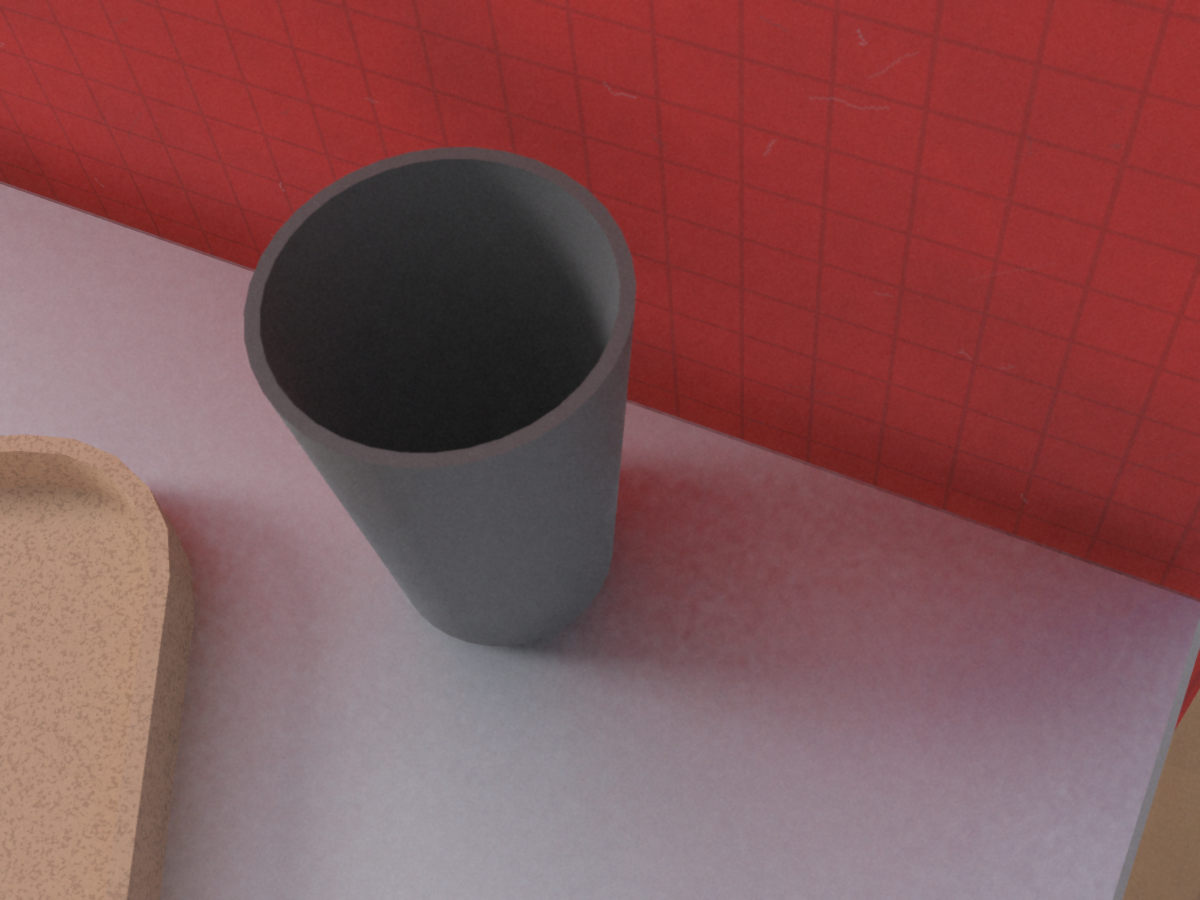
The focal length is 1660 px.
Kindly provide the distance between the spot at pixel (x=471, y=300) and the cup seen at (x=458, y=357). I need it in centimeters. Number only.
1.8
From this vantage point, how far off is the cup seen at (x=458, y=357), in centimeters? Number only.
36.7
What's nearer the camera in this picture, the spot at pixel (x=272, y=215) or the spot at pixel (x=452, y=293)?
spot at pixel (x=452, y=293)
